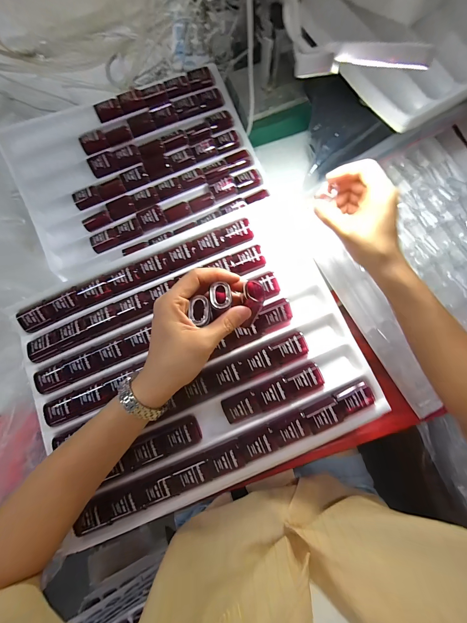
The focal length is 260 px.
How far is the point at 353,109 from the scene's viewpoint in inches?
16.10

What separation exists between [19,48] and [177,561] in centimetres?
94.4

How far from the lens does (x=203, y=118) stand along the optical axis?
451 mm

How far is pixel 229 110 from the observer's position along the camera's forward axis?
18.17 inches

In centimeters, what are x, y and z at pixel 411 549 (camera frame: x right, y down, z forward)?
(14.8, 19.8, 21.5)

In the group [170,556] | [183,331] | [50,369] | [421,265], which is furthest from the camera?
[421,265]

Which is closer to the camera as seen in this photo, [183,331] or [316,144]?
[183,331]

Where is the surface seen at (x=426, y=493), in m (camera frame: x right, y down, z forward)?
(0.506, 0.476, 0.676)

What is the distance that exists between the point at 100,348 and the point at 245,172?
35.2cm

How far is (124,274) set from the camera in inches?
13.29

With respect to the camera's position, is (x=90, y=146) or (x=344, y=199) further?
(x=90, y=146)

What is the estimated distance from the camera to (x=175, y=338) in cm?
22.1

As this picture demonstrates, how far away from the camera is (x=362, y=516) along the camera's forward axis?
27.3 centimetres

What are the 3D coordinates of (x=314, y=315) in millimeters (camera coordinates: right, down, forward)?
(102, 5, 325)

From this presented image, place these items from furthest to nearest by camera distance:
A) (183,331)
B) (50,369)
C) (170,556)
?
(50,369), (170,556), (183,331)

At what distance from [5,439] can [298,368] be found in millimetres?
405

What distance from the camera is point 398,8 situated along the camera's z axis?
31.2 centimetres

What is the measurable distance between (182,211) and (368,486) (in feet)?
1.849

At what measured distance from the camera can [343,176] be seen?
0.285 metres

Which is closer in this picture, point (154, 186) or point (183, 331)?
point (183, 331)

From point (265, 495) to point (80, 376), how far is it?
278mm

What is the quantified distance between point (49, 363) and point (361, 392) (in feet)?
1.237

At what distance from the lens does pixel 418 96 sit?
1.106 ft
